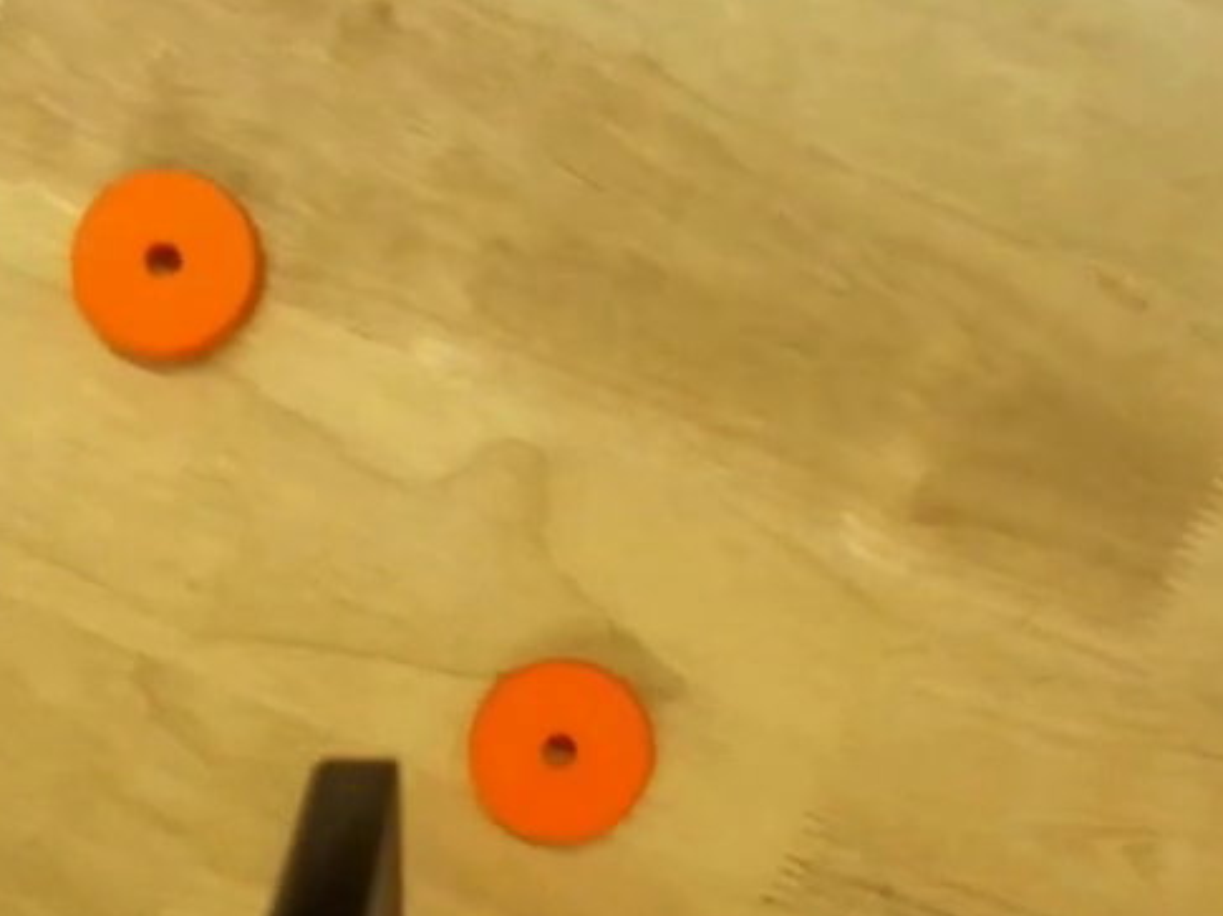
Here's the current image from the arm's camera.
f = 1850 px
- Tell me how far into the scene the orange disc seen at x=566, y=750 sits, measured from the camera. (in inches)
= 14.9
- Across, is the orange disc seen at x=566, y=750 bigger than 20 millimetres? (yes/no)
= Yes.
